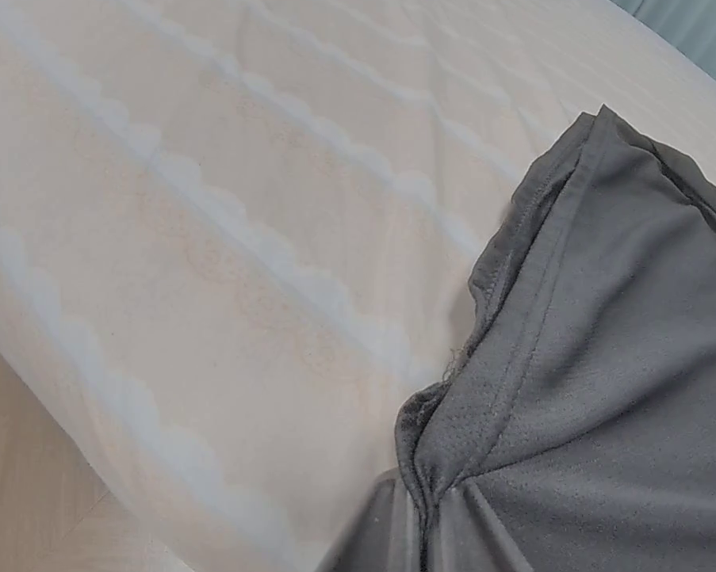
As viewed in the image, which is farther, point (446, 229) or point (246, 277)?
point (446, 229)

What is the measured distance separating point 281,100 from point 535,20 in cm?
45.2

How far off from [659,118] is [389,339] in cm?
48.1

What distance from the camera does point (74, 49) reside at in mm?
202

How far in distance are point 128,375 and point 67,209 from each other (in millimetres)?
77

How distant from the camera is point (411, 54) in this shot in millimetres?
292

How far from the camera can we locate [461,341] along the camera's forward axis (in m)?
0.17

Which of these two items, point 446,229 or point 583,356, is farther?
point 446,229

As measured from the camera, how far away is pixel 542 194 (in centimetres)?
20.6

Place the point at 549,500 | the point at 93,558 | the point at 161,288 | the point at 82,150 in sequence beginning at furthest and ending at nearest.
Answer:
the point at 93,558 → the point at 82,150 → the point at 161,288 → the point at 549,500

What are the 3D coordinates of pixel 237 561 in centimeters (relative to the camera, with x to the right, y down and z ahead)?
(-4.3, 9.2, 12.3)

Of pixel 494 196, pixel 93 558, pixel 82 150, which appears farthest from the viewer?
pixel 93 558

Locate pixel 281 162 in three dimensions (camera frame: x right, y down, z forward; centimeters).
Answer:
(-3.8, -5.9, 19.3)

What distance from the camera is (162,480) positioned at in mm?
128

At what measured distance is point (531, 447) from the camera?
0.13 metres

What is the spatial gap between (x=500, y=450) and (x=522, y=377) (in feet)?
0.09

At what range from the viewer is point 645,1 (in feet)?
3.36

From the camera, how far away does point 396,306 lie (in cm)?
16.7

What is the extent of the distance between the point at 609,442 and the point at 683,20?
1.63m

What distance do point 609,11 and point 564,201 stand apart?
0.98 metres

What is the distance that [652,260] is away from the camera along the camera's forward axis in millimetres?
203

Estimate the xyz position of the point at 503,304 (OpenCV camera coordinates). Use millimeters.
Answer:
(57, 8, 154)
